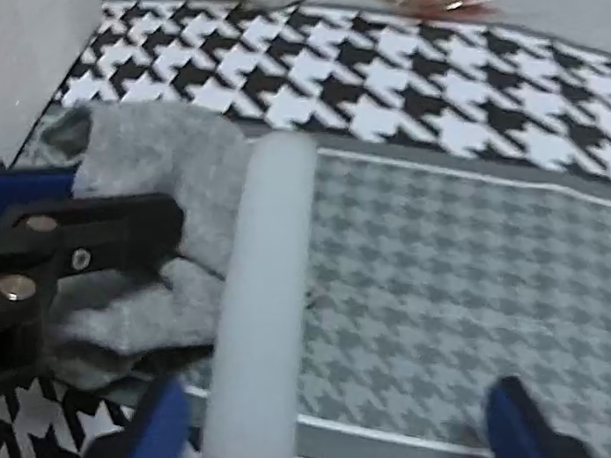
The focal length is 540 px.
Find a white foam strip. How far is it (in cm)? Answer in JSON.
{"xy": [248, 428], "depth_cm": 12.0}
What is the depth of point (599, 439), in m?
0.127
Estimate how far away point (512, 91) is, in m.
0.234
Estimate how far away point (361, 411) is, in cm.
13.5
